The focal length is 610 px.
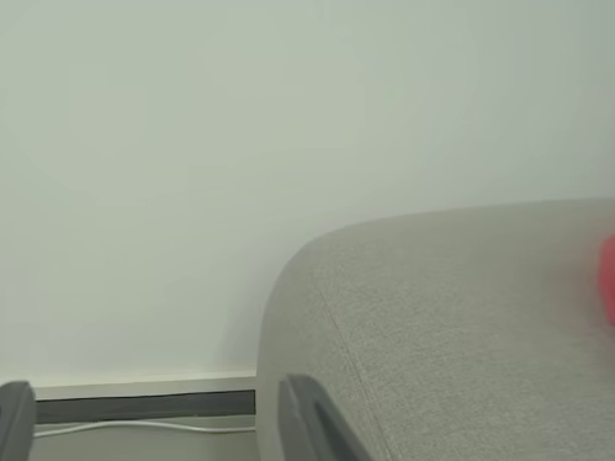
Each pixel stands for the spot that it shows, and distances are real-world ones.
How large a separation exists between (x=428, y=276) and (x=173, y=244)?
364 millimetres

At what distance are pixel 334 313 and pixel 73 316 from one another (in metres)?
0.43

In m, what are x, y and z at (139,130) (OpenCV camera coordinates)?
(-0.183, -0.112, 0.674)

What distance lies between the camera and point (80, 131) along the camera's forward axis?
66.0cm

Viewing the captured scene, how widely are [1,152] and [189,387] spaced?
39.2 centimetres

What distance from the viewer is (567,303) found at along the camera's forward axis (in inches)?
16.46

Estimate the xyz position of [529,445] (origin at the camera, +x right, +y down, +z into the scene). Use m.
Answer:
(0.104, 0.103, 0.311)

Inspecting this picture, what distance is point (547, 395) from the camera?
34.0 cm

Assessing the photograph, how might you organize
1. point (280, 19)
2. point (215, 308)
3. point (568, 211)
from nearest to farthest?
point (568, 211) < point (280, 19) < point (215, 308)

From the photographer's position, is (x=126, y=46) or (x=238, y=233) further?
(x=238, y=233)

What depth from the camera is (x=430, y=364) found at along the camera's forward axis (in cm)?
37.6

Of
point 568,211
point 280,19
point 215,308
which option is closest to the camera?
point 568,211

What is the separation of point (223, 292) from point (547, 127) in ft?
1.30

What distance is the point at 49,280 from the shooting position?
722 millimetres

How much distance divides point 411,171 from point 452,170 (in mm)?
46

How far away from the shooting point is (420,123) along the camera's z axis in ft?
2.41

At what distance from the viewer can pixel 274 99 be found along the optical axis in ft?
2.27

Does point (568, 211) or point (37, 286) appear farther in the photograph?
point (37, 286)

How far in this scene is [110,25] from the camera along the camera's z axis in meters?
0.63

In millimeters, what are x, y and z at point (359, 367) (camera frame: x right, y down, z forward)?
(32, 86, 394)

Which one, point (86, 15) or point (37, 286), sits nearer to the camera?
point (86, 15)

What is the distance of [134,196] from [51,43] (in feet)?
0.60

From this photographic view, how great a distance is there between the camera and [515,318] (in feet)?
1.33
